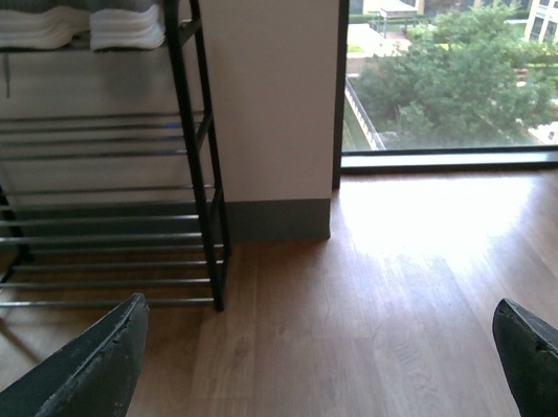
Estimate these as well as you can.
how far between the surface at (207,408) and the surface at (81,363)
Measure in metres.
Approximately 0.654 m.
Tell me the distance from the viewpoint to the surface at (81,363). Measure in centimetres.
Estimated at 7.3 cm.
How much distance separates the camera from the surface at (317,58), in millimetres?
About 777 mm from the camera.
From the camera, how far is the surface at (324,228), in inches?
It's 39.5 in away.
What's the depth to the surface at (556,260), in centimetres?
Around 92.5 cm.
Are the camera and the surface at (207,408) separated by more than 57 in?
No.
